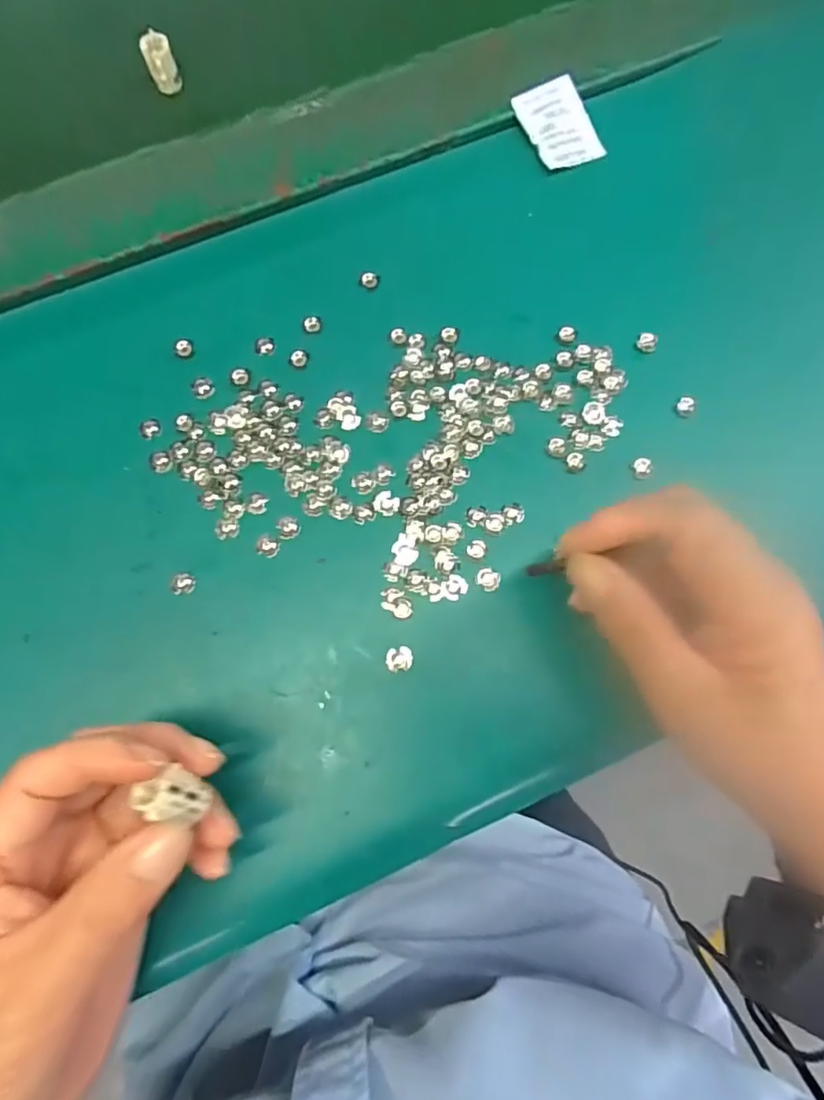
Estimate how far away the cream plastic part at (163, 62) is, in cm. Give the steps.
Endpoints: (149, 28), (173, 96)
Actual size ≈ 3.7 cm
Size in the image = √((173 - 149)² + (96 - 28)²) = 72 px
Focal length ≈ 600 px
Depth = focal length · actual size / size in the image = 600 · 3.7 / 72 = 30.8 cm
